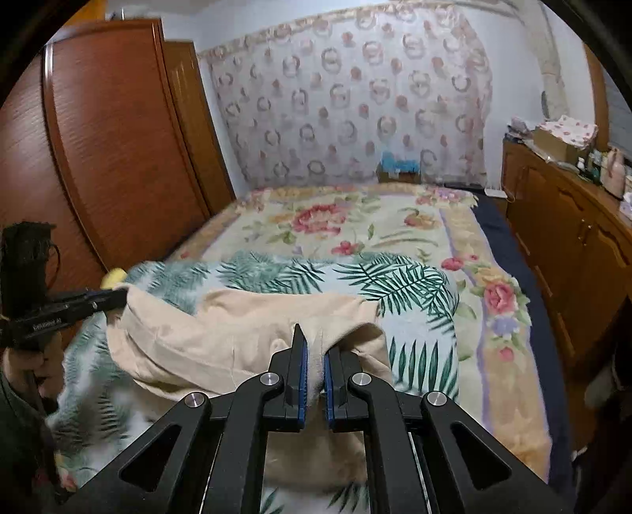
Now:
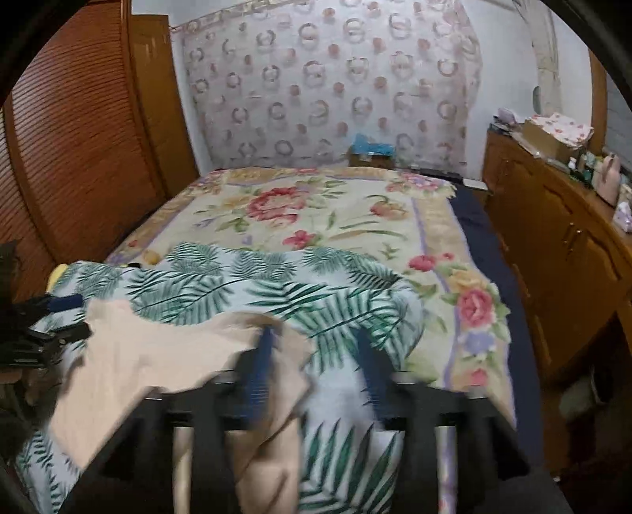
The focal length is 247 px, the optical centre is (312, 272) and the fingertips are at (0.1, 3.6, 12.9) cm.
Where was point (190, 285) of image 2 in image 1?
[285, 270]
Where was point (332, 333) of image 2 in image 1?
[401, 291]
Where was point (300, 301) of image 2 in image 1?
[375, 274]
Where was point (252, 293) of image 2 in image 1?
[340, 271]
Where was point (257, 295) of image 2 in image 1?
[344, 273]
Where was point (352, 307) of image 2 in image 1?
[411, 276]
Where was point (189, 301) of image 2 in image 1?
[287, 280]
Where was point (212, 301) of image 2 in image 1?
[307, 279]
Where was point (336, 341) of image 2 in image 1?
[404, 295]
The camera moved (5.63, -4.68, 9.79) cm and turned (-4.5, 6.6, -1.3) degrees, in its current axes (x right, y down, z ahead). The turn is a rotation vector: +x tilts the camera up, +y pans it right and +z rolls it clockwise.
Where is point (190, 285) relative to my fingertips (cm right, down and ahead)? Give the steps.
Match in image 1: (285, 270)
Lens distortion: too large to triangulate
Estimated depth ≈ 22.1 cm
Right of the camera ≈ -12.0 cm
Down from the camera ≈ 1.2 cm
From the fingertips = (right, down, depth) - fingertips = (-12.0, 1.2, 22.1) - (0.1, 3.6, 12.9) = (-12.1, -2.4, 9.2) cm
Is that point where the fingertips would close? no
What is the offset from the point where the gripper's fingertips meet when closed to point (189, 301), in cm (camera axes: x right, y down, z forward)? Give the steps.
Match in image 1: (287, 280)
Lens distortion: too large to triangulate
Estimated depth ≈ 20.6 cm
Right of the camera ≈ -11.3 cm
Down from the camera ≈ 2.6 cm
From the fingertips = (right, down, depth) - fingertips = (-11.3, 2.6, 20.6) - (0.1, 3.6, 12.9) = (-11.4, -1.0, 7.7) cm
Is that point where the fingertips would close? no
